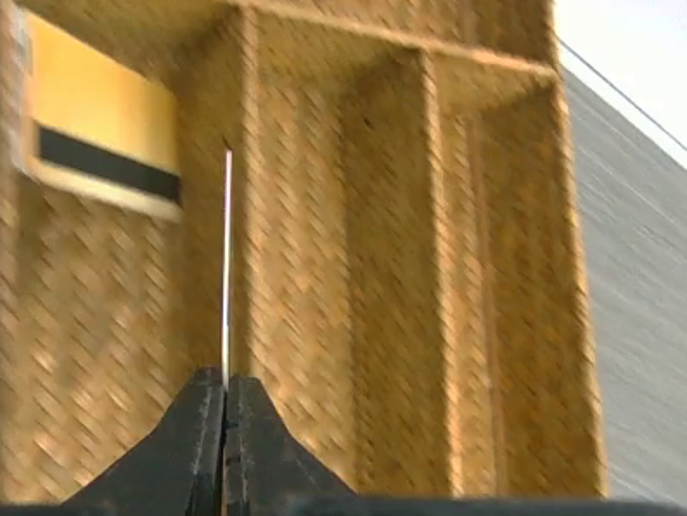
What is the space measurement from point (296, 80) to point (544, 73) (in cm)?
11.2

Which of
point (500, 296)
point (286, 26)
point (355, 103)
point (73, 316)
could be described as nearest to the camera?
point (73, 316)

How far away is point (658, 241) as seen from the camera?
0.494m

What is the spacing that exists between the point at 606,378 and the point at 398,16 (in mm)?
231

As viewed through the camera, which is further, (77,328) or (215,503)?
(77,328)

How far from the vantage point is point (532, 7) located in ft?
1.221

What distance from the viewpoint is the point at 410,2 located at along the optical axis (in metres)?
0.391

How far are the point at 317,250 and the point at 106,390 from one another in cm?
11.6

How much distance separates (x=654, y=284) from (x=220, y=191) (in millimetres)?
311

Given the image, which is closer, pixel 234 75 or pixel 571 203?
pixel 234 75

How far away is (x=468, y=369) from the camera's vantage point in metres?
0.373

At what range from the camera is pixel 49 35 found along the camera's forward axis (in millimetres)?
258

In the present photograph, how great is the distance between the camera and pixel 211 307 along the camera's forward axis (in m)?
0.291

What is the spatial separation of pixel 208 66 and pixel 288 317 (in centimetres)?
11.0

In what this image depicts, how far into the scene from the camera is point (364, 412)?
332 mm

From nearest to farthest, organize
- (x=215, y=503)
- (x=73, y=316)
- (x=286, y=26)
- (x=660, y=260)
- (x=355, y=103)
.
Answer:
(x=215, y=503)
(x=73, y=316)
(x=286, y=26)
(x=355, y=103)
(x=660, y=260)

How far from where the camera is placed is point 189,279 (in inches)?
11.71

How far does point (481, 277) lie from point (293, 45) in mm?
151

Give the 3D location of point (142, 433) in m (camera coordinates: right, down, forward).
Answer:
(-0.078, 0.068, 0.278)

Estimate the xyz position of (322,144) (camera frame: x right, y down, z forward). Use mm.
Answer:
(-11, -52, 351)

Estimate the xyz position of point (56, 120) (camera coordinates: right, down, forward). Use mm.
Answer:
(-102, -49, 255)

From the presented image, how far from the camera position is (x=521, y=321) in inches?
14.56
